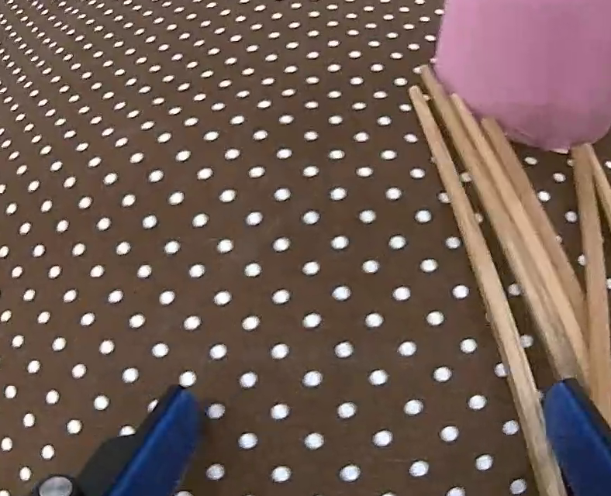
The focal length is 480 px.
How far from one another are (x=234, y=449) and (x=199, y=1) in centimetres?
18.8

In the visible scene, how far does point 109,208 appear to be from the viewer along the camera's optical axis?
0.446 feet

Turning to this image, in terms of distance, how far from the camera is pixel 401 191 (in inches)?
5.25

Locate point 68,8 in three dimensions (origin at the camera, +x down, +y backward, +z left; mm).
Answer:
(-124, -206, 128)

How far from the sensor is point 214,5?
19.3 cm

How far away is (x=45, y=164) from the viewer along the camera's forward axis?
0.15m

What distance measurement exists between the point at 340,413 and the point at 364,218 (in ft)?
0.18

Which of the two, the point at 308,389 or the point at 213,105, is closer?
the point at 308,389

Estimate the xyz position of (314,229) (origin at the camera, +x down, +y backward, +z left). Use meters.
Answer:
(-0.005, -0.128, -0.002)

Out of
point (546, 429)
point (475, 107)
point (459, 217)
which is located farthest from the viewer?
point (475, 107)

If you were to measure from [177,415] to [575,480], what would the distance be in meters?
0.09

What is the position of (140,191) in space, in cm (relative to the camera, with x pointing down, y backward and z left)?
(-1.7, -13.9, 5.0)

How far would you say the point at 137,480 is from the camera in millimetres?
78

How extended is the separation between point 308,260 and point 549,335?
0.07m

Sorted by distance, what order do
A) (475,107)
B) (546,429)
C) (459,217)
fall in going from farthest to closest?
(475,107) > (459,217) > (546,429)

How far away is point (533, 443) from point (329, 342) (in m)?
0.06

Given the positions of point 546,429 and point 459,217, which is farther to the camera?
point 459,217

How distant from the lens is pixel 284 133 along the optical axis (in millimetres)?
147

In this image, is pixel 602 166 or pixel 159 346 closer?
pixel 159 346

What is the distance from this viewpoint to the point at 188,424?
0.327ft

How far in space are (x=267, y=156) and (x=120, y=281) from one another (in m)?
0.06

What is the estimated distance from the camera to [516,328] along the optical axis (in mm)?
112

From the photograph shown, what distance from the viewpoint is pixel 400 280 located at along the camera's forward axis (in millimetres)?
119
